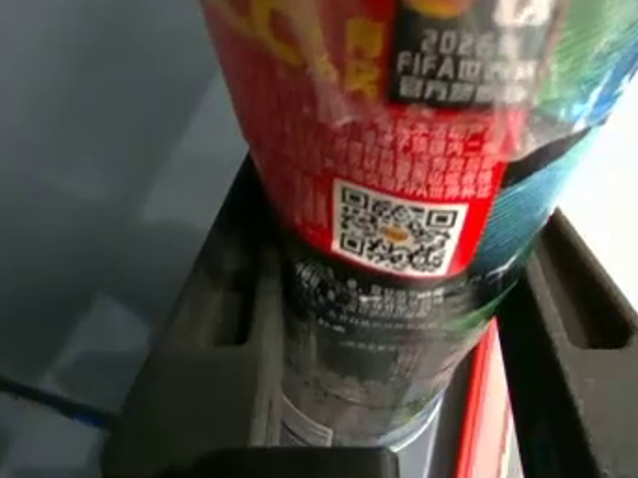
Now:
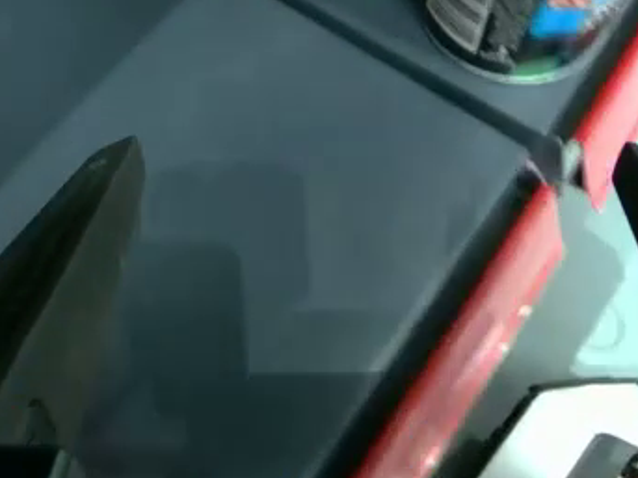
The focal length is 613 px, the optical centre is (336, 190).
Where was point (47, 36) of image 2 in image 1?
out of view
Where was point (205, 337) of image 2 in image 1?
out of view
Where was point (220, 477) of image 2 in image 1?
out of view
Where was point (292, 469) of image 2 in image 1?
out of view
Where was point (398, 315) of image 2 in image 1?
out of view
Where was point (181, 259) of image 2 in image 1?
out of view
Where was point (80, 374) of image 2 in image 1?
on the gripper
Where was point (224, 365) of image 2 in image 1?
out of view
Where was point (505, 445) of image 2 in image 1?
out of view
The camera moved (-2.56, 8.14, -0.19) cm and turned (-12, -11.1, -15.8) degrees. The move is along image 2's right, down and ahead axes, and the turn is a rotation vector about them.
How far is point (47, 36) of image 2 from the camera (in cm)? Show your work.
Same point in image 1: out of view, so can't triangulate
Estimated depth ≈ 22.2 cm
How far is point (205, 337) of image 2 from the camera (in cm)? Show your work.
Same point in image 1: out of view, so can't triangulate
Estimated depth ≈ 18.1 cm
